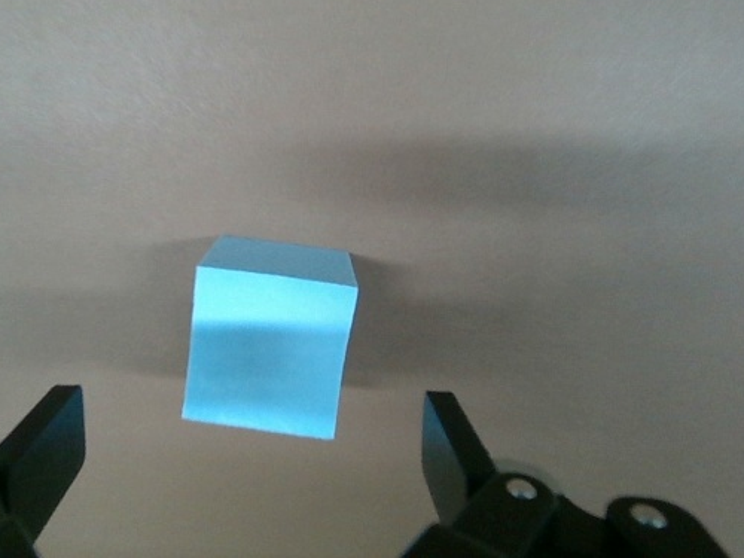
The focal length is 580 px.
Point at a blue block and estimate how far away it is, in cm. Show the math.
Location: (268, 342)
Opposite edges: (191, 326), (347, 347)
Size in pixels = √((347 − 191)² + (347 − 326)²) = 157 px
Actual size ≈ 5.5 cm
Depth = focal length × actual size ÷ size in pixels = 580 × 5.5 ÷ 157 = 20.3 cm
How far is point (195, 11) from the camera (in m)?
0.25
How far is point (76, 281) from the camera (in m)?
0.27
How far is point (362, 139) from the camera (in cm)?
25.8
